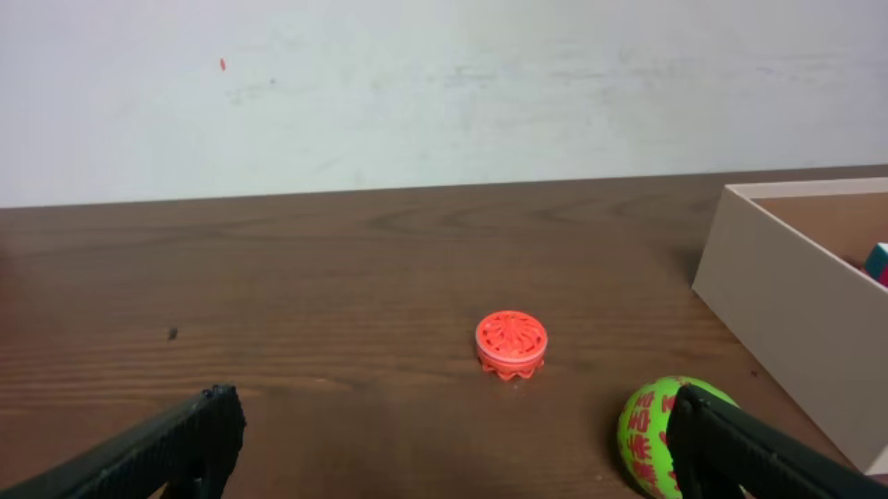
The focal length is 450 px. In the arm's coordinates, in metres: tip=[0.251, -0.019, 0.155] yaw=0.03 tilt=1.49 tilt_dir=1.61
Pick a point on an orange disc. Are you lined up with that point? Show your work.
Orange disc: at (509, 333)
Spot straight below the gripper: below the image
Gap right in the image ≈ 0.044 m
Gap up in the image ≈ 0.191 m
Image right, in the arm's axes = (cos(yaw), sin(yaw)) = (cos(0.03), sin(0.03)) = (1.000, 0.030)
Image up, in the arm's axes = (-sin(yaw), cos(yaw)) = (-0.030, 1.000)
Move = gap right * image right + gap up * image up = 0.044 * (1.000, 0.030) + 0.191 * (-0.030, 1.000) = (0.038, 0.192) m
Goal = tip + move = (0.251, -0.019) + (0.038, 0.192) = (0.289, 0.173) m
Distance to move = sqrt(0.038^2 + 0.192^2) = 0.196 m
Lined up (within 0.02 m)? 0.196 >= 0.02, so no
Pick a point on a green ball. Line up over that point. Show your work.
Green ball: at (645, 413)
Spot straight below the gripper: below the image
Gap right in the image ≈ 0.102 m
Gap up in the image ≈ 0.093 m
Image right, in the arm's axes = (cos(yaw), sin(yaw)) = (cos(0.03), sin(0.03)) = (1.000, 0.030)
Image up, in the arm's axes = (-sin(yaw), cos(yaw)) = (-0.030, 1.000)
Move = gap right * image right + gap up * image up = 0.102 * (1.000, 0.030) + 0.093 * (-0.030, 1.000) = (0.099, 0.096) m
Goal = tip + move = (0.251, -0.019) + (0.099, 0.096) = (0.350, 0.077) m
Distance to move = sqrt(0.099^2 + 0.096^2) = 0.138 m
Lined up to begin with (within 0.02 m)? 0.138 >= 0.02, so no
